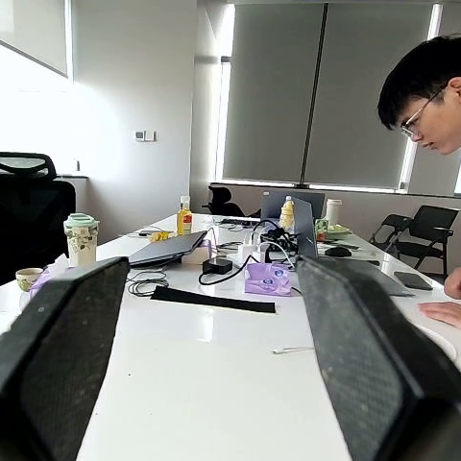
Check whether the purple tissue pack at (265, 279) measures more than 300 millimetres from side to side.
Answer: no
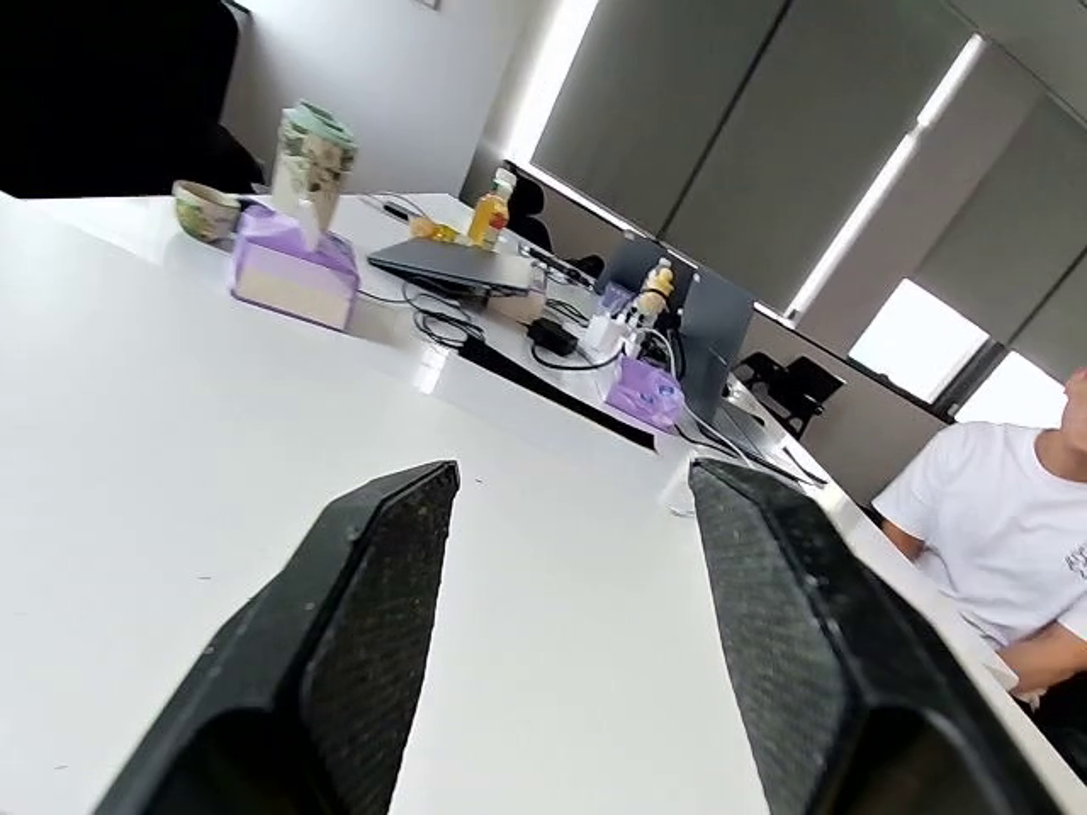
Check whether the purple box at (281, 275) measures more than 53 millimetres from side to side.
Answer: yes
